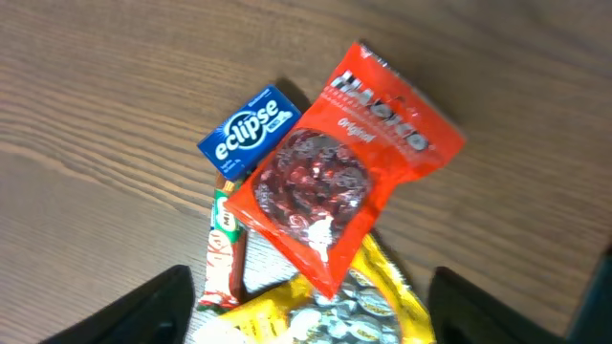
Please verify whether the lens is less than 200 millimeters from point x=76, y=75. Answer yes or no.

no

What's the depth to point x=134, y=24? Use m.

approximately 0.293 meters

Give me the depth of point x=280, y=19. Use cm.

approximately 27.1 centimeters

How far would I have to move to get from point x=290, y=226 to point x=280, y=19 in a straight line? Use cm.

approximately 18.1 centimeters

